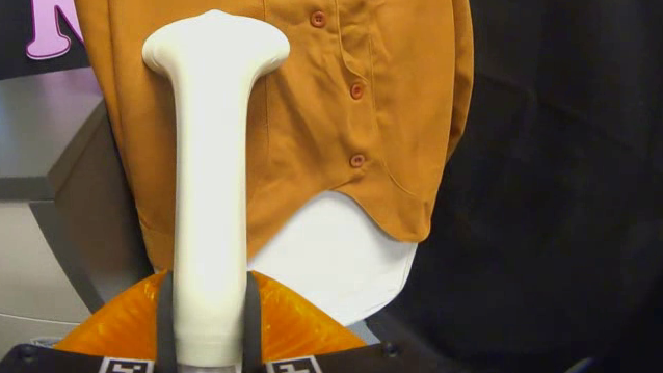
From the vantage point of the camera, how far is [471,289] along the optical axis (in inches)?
33.76

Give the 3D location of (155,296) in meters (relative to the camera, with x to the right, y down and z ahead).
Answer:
(-0.061, 0.051, 0.111)

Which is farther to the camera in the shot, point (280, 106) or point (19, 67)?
point (19, 67)

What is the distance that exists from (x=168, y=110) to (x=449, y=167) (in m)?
0.767

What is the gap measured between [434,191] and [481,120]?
427 mm

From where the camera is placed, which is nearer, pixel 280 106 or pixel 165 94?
pixel 165 94

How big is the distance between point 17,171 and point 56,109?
4.67 inches

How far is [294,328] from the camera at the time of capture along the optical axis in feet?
0.344

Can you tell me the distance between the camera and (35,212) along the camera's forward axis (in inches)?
5.21

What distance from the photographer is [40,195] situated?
0.128 m

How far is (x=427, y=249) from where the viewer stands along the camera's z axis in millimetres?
980

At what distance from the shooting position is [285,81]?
0.964ft

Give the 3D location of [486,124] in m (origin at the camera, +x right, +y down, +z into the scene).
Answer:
(0.386, -0.144, 0.751)

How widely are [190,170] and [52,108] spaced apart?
185 mm

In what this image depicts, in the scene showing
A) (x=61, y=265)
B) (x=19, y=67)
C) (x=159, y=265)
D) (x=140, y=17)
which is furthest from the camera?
(x=19, y=67)

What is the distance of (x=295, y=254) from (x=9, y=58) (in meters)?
0.829

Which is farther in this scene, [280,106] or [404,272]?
[404,272]

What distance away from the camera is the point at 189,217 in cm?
13.2

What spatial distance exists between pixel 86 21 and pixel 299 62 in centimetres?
19.9

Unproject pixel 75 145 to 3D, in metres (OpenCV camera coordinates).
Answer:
(-0.154, -0.024, 0.163)

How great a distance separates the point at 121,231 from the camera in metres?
0.264

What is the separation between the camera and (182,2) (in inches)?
8.81

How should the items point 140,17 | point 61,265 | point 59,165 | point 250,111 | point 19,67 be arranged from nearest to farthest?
point 59,165, point 61,265, point 140,17, point 250,111, point 19,67
